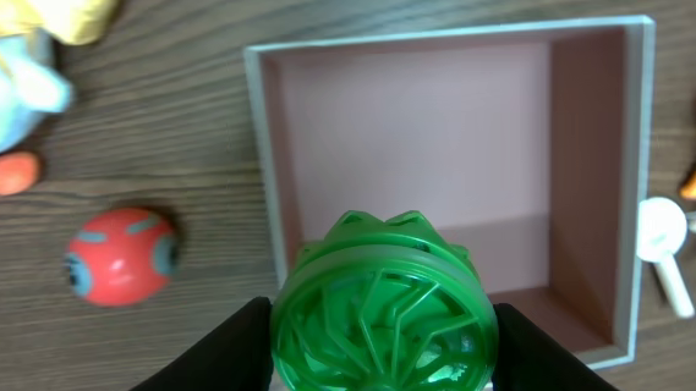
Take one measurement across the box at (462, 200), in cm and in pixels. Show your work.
Actual span ≈ 19.6 cm
Edge pixels: (269, 213), (645, 189)
Span in pixels = √((645 − 269)² + (213 − 189)²) = 377 px
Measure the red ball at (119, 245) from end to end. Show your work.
Actual span ≈ 5.6 cm
Edge pixels: (112, 210), (131, 304)
Span in pixels = √((131 − 112)² + (304 − 210)²) = 96 px
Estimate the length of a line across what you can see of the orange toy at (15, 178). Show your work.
Actual span ≈ 2.4 cm
Edge pixels: (15, 153), (15, 193)
Span in pixels = 193 − 153 = 40 px
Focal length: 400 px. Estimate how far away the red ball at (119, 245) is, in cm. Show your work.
Distance from the camera = focal length × actual span ÷ span in pixels = 400 × 5.6 ÷ 96 = 23.3 cm
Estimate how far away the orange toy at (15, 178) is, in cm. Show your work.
Distance from the camera = focal length × actual span ÷ span in pixels = 400 × 2.4 ÷ 40 = 24.0 cm
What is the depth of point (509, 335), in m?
0.081
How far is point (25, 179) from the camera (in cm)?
23.6
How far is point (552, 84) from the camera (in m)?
0.283
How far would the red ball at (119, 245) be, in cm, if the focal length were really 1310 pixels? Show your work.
Distance from the camera = focal length × actual span ÷ span in pixels = 1310 × 5.6 ÷ 96 = 76.4 cm
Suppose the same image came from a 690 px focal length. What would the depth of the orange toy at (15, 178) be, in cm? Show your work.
Distance from the camera = focal length × actual span ÷ span in pixels = 690 × 2.4 ÷ 40 = 41.4 cm
